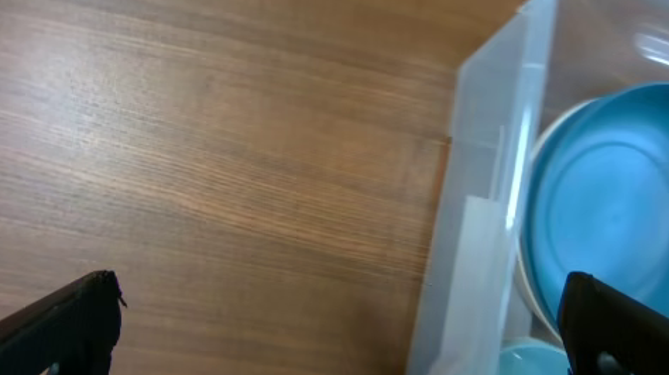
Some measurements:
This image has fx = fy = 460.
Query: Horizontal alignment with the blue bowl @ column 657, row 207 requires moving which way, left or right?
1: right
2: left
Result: 1
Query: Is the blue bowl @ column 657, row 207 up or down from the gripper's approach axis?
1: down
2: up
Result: 1
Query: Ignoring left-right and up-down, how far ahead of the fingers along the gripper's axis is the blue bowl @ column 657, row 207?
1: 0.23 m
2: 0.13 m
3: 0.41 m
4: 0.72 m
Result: 1
